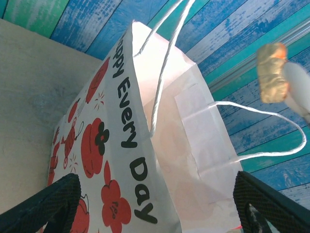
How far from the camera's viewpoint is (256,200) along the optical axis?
7.4 cm

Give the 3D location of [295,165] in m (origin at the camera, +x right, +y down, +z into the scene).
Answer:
(0.464, 0.159, 0.622)

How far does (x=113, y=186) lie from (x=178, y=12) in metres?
0.500

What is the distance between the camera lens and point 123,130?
0.494 ft

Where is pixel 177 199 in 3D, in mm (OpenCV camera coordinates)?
(28, 107, 245)

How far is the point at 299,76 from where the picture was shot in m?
0.306

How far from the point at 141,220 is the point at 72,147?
137mm

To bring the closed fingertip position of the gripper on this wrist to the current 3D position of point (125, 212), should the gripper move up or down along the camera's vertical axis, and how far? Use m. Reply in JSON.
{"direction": "down", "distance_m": 0.036}

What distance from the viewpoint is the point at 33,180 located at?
29.4cm

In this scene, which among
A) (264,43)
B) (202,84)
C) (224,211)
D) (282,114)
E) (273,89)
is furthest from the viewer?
(264,43)

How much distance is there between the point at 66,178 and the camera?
0.084m

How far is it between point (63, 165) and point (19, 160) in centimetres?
11.7

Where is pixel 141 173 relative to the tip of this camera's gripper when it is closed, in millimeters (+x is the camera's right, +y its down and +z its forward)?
(-10, 5, 31)

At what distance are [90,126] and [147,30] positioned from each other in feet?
0.412

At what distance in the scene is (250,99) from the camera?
76.0 centimetres

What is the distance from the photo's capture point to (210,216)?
0.210m

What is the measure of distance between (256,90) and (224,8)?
359 millimetres

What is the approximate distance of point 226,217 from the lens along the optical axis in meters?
0.195

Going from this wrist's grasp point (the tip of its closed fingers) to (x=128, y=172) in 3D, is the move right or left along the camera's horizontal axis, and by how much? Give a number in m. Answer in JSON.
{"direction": "left", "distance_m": 0.021}

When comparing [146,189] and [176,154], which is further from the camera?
[176,154]

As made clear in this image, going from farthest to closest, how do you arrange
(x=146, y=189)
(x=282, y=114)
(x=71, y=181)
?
(x=282, y=114), (x=146, y=189), (x=71, y=181)

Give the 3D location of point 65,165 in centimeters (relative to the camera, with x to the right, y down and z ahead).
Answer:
(-11.1, 5.9, 23.0)

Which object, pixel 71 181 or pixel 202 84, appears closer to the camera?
pixel 71 181

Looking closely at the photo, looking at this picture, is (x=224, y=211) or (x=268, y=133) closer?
(x=224, y=211)

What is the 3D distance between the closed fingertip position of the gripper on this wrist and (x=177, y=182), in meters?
0.168

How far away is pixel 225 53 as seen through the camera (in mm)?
712

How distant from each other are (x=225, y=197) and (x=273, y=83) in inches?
8.77
